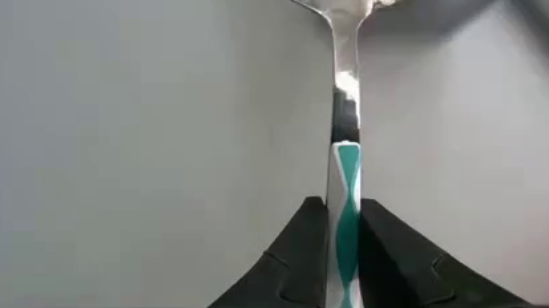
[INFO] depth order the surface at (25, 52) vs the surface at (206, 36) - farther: The surface at (206, 36)
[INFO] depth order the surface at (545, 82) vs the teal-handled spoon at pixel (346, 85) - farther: The surface at (545, 82)
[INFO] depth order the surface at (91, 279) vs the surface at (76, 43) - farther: The surface at (76, 43)
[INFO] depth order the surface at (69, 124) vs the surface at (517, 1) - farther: The surface at (517, 1)
